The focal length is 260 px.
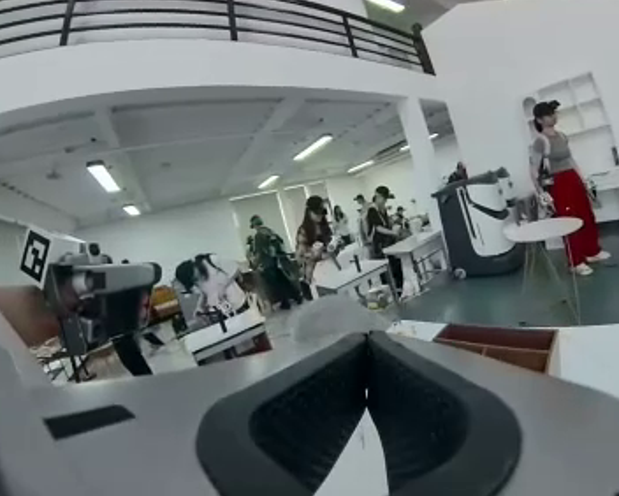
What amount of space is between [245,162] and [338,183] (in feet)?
7.451

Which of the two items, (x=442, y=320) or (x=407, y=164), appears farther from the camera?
(x=407, y=164)

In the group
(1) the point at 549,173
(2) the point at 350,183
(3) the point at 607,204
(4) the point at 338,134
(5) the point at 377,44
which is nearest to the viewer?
(1) the point at 549,173

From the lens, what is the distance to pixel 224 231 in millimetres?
6558

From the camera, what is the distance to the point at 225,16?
6.792ft

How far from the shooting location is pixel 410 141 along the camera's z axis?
10.086 feet

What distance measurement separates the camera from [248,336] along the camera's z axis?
2.027 metres

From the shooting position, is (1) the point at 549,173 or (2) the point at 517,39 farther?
(2) the point at 517,39

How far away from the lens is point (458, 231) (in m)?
2.491

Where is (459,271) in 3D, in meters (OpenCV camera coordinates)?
(1.589, 0.299, 2.564)

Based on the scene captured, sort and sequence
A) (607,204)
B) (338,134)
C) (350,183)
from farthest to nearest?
(350,183)
(338,134)
(607,204)

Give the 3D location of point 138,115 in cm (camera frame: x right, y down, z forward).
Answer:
(-179.9, -125.0, 235.9)

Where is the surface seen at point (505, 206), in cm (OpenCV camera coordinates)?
(201.2, -38.0, 224.3)

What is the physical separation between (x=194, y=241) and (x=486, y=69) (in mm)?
6700

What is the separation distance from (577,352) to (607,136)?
126.95 inches

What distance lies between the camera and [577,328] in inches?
14.44

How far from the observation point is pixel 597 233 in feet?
4.830

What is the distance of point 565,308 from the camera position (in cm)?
133.1

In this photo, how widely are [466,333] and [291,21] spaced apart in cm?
339.3

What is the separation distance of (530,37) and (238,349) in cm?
467.6

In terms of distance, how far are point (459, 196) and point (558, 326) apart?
1545mm

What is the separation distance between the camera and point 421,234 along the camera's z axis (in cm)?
330.0
